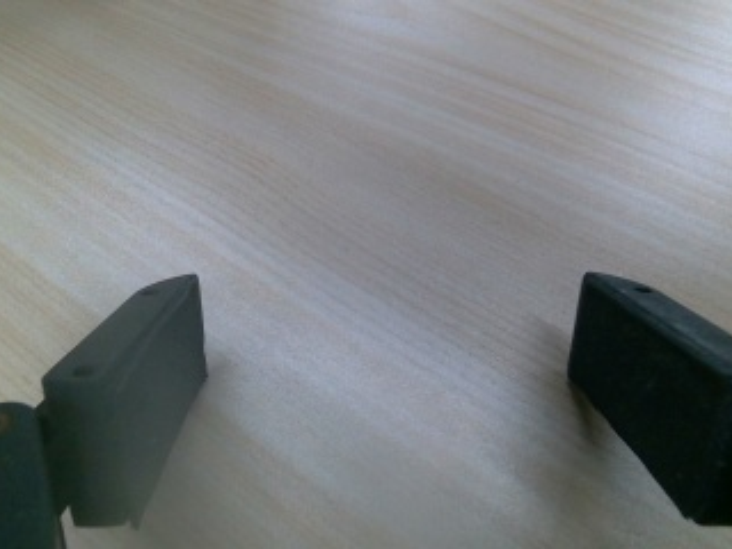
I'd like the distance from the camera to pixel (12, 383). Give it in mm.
Close to 101 millimeters.
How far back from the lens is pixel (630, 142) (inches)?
5.5 inches from the camera.
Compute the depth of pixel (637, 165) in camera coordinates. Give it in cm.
13.6 centimeters from the camera.
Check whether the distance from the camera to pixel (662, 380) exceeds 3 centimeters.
Yes.
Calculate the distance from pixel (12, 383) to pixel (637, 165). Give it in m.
About 0.160 meters apart.
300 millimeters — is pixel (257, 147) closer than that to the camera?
Yes.
